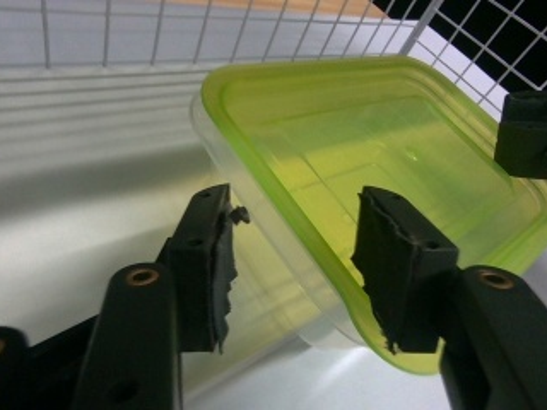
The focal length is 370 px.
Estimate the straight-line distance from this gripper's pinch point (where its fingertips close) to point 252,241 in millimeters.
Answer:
43

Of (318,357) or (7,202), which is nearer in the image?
(7,202)

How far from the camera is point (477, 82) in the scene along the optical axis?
39.0cm

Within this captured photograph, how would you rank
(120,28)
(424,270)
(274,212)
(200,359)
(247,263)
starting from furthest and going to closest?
(120,28), (247,263), (200,359), (274,212), (424,270)

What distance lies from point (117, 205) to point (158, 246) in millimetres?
23

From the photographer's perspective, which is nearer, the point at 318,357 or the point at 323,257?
the point at 323,257

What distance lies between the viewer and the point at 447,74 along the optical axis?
0.379m

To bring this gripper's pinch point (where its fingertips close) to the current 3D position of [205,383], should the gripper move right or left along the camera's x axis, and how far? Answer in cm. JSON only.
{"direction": "left", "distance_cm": 2.7}

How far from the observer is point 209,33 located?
0.784ft

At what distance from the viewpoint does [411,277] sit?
0.071 meters

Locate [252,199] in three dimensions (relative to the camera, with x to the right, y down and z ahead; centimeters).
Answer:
(-0.6, -0.2, 9.8)

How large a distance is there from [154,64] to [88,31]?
39 mm

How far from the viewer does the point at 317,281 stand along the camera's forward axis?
98 mm

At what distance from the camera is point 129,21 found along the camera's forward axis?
218mm

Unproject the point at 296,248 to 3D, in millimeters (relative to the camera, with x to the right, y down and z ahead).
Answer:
(6, 12, 98)

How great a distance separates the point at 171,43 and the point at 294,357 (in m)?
0.185

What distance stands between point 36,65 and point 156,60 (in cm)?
5.8

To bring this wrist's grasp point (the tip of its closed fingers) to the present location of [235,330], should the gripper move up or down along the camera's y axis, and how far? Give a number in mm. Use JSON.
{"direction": "down", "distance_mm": 36}

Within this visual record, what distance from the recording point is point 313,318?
5.65 inches

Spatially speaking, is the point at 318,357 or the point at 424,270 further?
the point at 318,357

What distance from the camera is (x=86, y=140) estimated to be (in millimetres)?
152

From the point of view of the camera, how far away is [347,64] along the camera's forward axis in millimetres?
172

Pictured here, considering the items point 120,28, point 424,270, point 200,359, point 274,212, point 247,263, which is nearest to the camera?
point 424,270

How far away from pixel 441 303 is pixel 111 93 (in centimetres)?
16.7

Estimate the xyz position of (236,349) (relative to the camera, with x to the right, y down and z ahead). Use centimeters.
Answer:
(-1.2, 4.9, 12.4)

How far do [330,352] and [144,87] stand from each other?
15.2cm

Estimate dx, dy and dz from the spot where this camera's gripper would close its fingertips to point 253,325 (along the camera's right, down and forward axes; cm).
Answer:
(-1.3, 3.5, 1.7)
